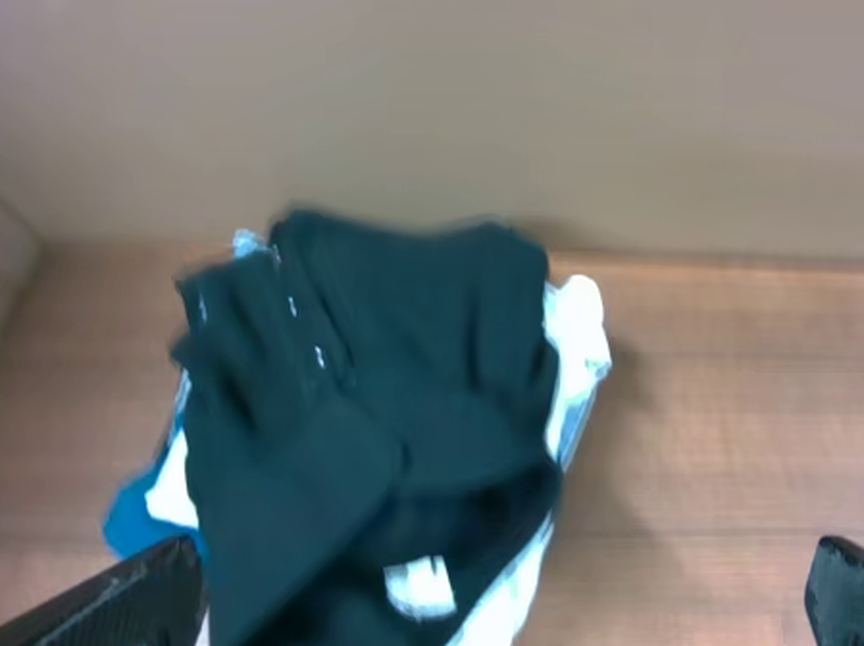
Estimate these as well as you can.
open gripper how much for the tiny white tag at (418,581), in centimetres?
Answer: approx. 2.9 centimetres
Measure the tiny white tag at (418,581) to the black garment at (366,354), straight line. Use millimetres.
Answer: approx. 114 millimetres
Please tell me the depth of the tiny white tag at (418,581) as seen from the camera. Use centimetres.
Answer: approx. 29.8 centimetres
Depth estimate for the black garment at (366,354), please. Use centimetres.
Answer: approx. 31.9 centimetres
